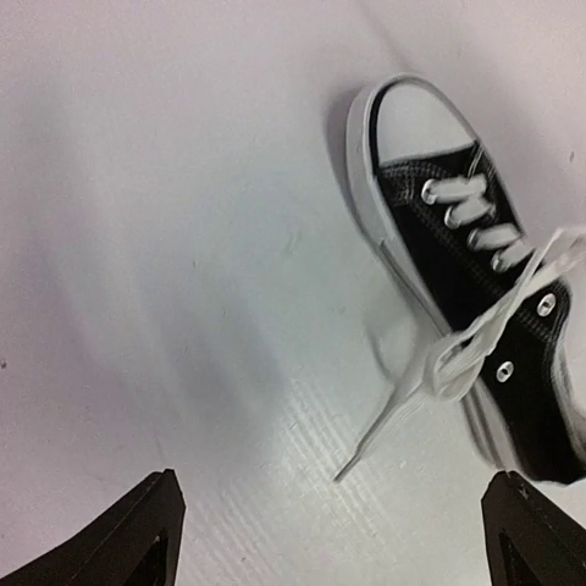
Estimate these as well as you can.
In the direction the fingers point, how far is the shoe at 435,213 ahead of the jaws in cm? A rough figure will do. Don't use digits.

thirteen centimetres

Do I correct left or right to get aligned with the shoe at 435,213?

right

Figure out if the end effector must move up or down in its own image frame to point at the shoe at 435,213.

up

